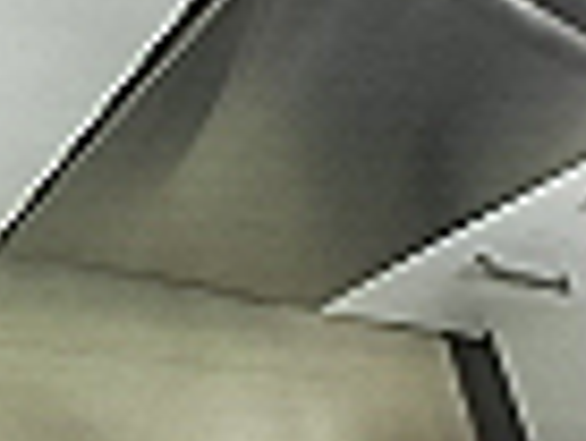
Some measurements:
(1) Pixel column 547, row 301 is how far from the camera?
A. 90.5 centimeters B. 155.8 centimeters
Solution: B
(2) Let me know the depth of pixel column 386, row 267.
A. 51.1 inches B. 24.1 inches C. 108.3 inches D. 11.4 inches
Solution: A
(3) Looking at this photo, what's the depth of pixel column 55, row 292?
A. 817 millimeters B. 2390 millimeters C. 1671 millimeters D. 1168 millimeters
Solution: D
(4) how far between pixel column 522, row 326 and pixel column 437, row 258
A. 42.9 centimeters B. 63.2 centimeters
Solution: A
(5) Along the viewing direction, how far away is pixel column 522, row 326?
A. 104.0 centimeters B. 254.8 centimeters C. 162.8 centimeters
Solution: C
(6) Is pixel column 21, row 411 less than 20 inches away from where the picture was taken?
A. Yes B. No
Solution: B
